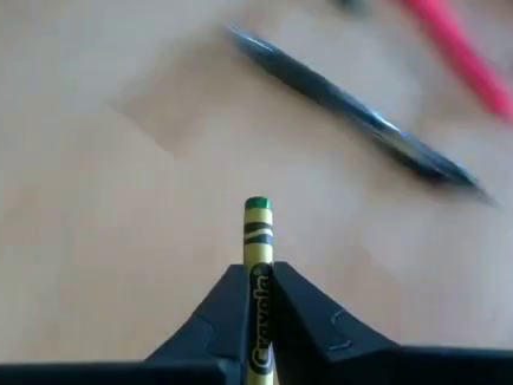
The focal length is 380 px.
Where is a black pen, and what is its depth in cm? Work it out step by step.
Position in the image: (433, 167)
Edge pixels: (234, 37), (464, 187)
Apparent span = sqrt((464 - 234)**2 + (187 - 37)**2) = 275 px
Physical span ~ 12.1 cm
Distance from the camera = focal length * physical span / apparent span = 380 * 12.1 / 275 = 16.7 cm
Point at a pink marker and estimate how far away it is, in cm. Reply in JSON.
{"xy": [443, 30], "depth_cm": 18.4}
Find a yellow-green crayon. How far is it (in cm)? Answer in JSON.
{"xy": [257, 216], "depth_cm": 10.4}
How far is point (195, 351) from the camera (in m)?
0.060
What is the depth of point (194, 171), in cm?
14.8
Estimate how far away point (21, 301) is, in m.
0.129
